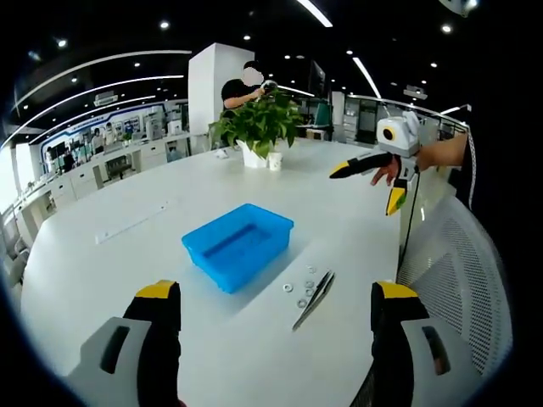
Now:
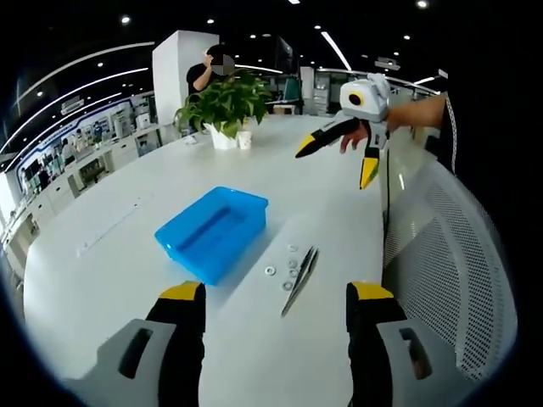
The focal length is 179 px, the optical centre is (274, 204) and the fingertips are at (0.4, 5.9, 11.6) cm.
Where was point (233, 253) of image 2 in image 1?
[255, 267]
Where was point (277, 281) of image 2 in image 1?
[293, 298]
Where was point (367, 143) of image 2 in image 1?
[397, 175]
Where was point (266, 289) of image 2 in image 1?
[282, 304]
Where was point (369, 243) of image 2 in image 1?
[384, 270]
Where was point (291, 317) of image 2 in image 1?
[303, 332]
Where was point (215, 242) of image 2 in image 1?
[238, 254]
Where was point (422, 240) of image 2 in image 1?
[433, 273]
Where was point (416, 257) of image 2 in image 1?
[425, 288]
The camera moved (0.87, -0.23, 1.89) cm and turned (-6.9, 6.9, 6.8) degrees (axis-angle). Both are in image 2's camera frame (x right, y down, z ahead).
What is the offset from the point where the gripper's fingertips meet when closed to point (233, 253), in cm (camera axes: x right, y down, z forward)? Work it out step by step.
Match in image 1: (255, 267)
Lens distortion: small
Without the rotation = (255, 267) rotated by (6.9, -6.9, -6.8) degrees = (240, 248)
Disparity in x = 240 − 233 = 7 px, too small to triangulate
Estimated depth ≈ 25.3 cm
Right of the camera ≈ -6.0 cm
Down from the camera ≈ 7.3 cm
From the fingertips = (right, down, depth) − fingertips = (-6.0, 7.3, 25.3) − (0.4, 5.9, 11.6) = (-6.4, 1.4, 13.7) cm
Is that point where the fingertips would close? no
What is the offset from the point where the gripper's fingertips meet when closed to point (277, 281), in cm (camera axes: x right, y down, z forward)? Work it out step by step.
Match in image 1: (293, 298)
Lens distortion: too large to triangulate
Estimated depth ≈ 23.1 cm
Right of the camera ≈ 0.5 cm
Down from the camera ≈ 10.7 cm
From the fingertips = (right, down, depth) − fingertips = (0.5, 10.7, 23.1) − (0.4, 5.9, 11.6) = (0.1, 4.8, 11.5) cm
Is that point where the fingertips would close? no
